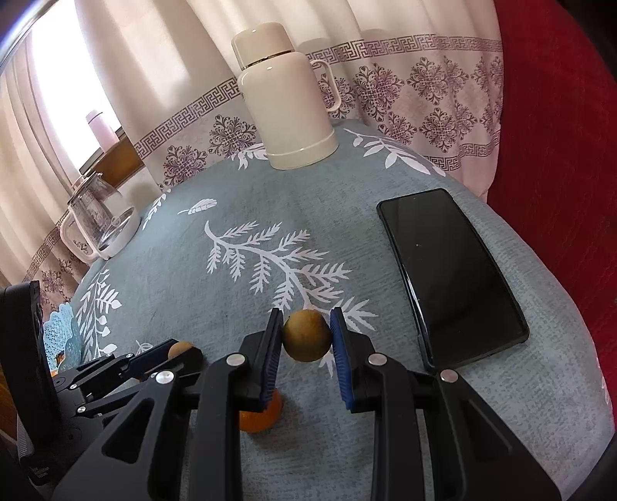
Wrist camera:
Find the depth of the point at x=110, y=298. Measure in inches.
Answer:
11.8 in
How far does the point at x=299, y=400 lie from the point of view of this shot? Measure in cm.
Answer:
13.0 cm
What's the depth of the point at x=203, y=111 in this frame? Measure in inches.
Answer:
18.8 in
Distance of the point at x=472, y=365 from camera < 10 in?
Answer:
Yep
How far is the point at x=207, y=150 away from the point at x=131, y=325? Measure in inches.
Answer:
19.1 in
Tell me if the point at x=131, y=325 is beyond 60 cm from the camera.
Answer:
Nope
